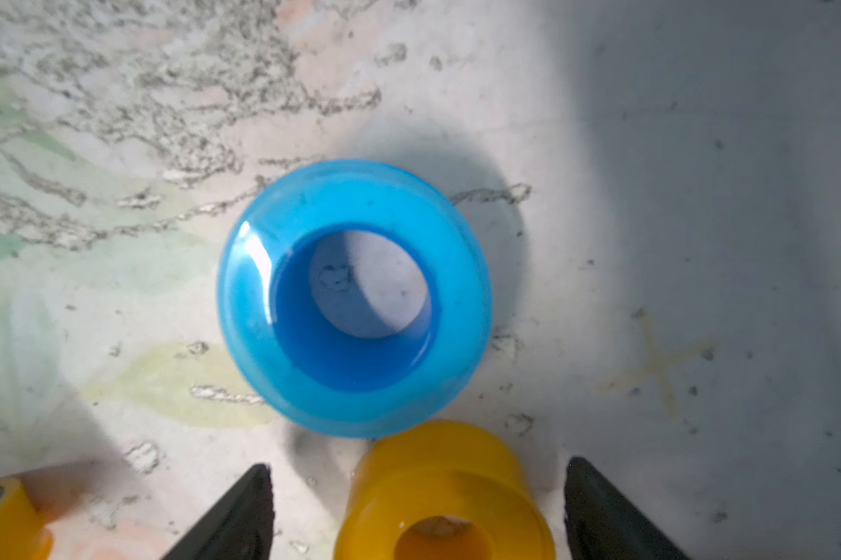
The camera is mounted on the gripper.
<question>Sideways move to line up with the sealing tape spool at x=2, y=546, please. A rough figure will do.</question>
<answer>Left 10 centimeters.</answer>
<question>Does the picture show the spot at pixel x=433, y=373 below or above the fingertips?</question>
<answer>The spot at pixel x=433, y=373 appears above the fingertips in the picture.</answer>
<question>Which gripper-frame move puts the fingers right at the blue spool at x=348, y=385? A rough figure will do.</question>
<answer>Left 1 centimeter; up 3 centimeters; back 0 centimeters.</answer>
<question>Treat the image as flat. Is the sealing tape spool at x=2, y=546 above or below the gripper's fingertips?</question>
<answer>In the image, the sealing tape spool at x=2, y=546 is below the gripper's fingertips.</answer>
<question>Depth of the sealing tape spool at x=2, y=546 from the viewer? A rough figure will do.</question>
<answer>9 centimeters.</answer>
